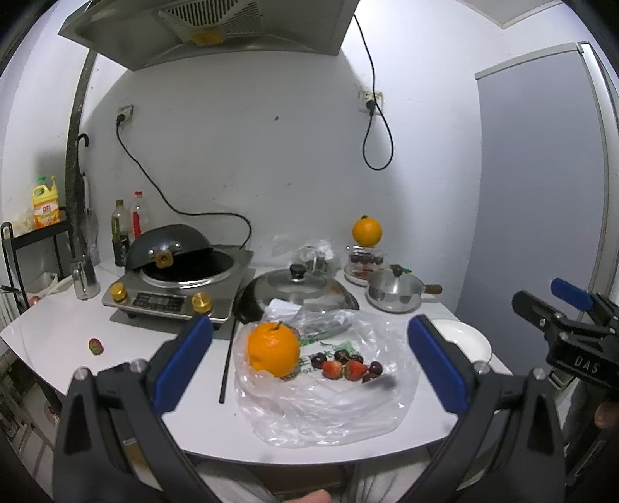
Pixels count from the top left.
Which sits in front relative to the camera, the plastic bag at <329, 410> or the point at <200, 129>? plastic bag at <329, 410>
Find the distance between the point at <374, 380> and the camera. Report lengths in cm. 34.4
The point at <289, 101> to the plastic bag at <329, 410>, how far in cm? 86.4
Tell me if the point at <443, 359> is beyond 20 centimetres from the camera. no
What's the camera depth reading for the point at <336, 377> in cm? 35.5
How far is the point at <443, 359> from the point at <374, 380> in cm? 32.8
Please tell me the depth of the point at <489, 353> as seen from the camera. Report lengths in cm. 34.7
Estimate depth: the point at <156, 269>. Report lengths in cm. 50.7
